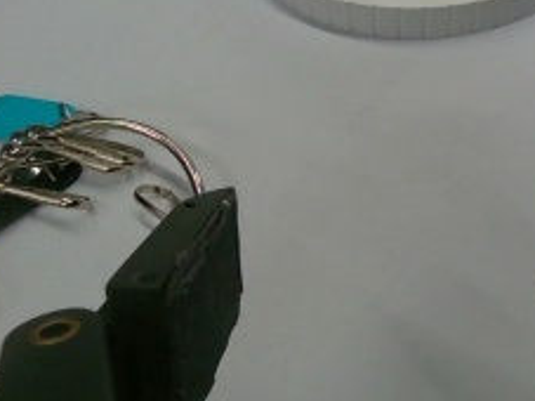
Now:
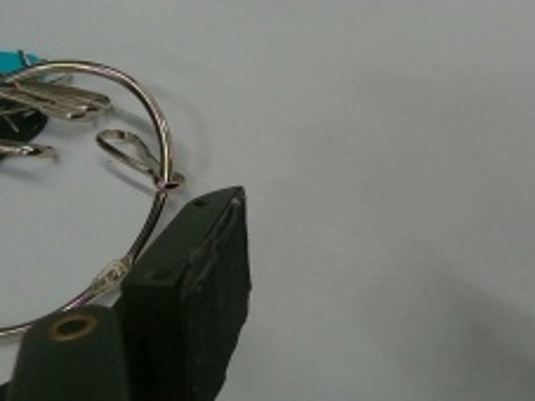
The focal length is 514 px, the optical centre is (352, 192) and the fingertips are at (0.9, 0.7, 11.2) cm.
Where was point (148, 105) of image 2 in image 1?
[182, 160]
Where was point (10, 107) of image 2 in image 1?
[49, 158]
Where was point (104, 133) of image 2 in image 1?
[141, 188]
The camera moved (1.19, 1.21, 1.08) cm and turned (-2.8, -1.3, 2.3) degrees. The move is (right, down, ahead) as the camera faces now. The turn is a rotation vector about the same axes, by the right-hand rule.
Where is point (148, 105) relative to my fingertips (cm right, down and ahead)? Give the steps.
Match in image 1: (182, 160)
Lens distortion: small
Corrected for the turn = (182, 160) rotated by (2.8, 1.3, -2.3) degrees = (193, 142)
Parallax in x = 193 - 148 = 45 px
Pixels from centre = 193 - 352 = -159 px
Depth = (focal length × move right - pixels from centre × move ahead) / parallax = (514 × 1.19 - (-159) × 1.08) / 45 = (611.66 - (-171.72)) / 45 = 783.38 / 45 = 17.4 cm
Right of the camera = (x - centre x) × depth / focal length = (148 - 352) × 17.4 / 514 = -6.9 cm
Down from the camera = (y - centre y) × depth / focal length = (105 - 192) × 17.4 / 514 = -2.9 cm
Offset = (right, down, depth) - fingertips = (-6.9, -2.9, 17.4) - (0.9, 0.7, 11.2) = (-7.8, -3.6, 6.2) cm
Would closing now pinch that exact spot? no
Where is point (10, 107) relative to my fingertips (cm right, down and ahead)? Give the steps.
Match in image 1: (49, 158)
Lens distortion: small
Corrected for the turn = (49, 158) rotated by (2.8, 1.3, -2.3) degrees = (62, 145)
Parallax in x = 62 - 10 = 52 px
Pixels from centre = 62 - 352 = -290 px
Depth = (focal length × move right - pixels from centre × move ahead) / parallax = (514 × 1.19 - (-290) × 1.08) / 52 = (611.66 - (-313.2)) / 52 = 924.86 / 52 = 17.8 cm
Right of the camera ≈ -12.0 cm
Down from the camera ≈ -3.0 cm
Offset = (right, down, depth) - fingertips = (-12.0, -3.0, 17.8) - (0.9, 0.7, 11.2) = (-12.9, -3.7, 6.6) cm
Would closing now pinch that exact spot? no
